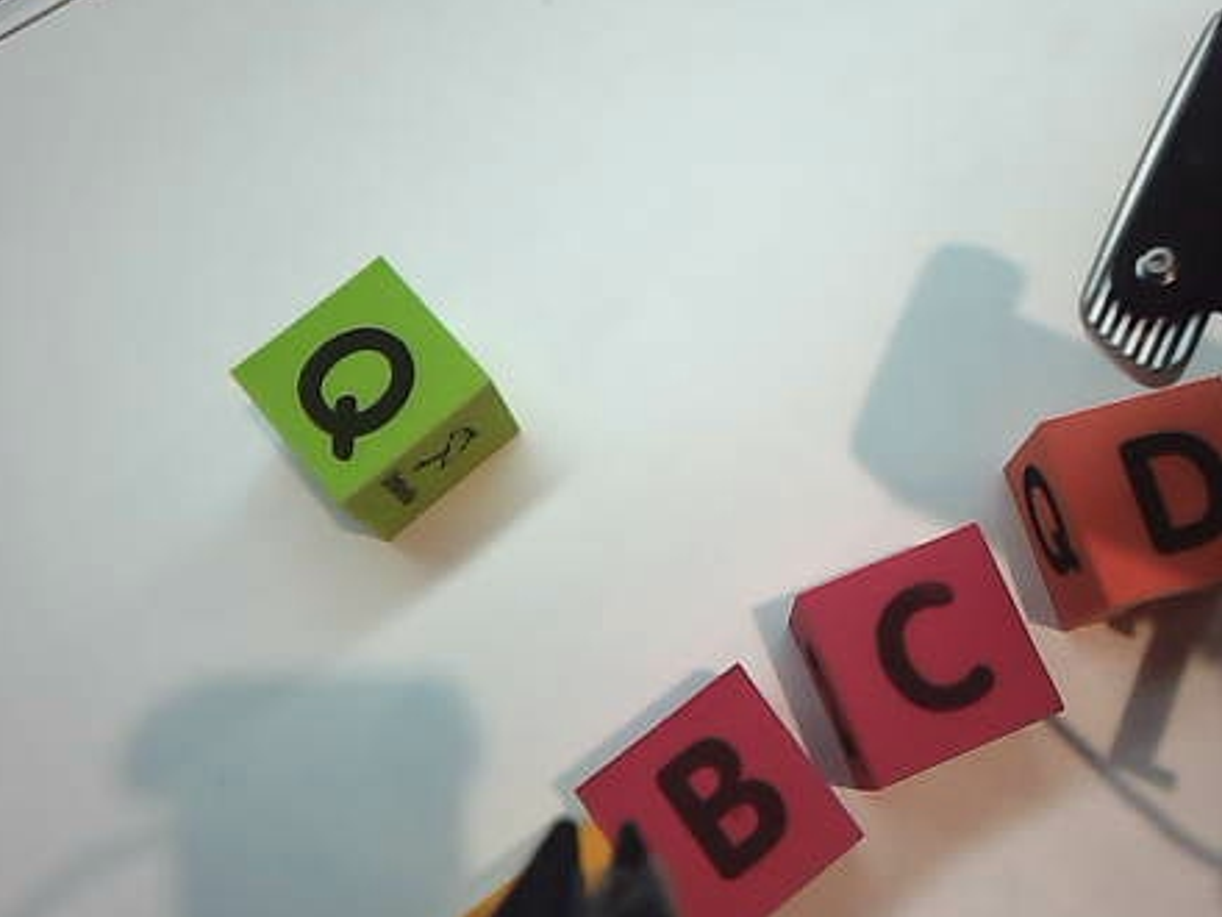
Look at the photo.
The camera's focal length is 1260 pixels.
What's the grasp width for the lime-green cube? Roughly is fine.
50mm

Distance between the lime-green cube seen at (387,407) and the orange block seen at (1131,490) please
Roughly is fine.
198mm

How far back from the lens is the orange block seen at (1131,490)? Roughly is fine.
327mm

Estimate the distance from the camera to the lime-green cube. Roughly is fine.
340mm

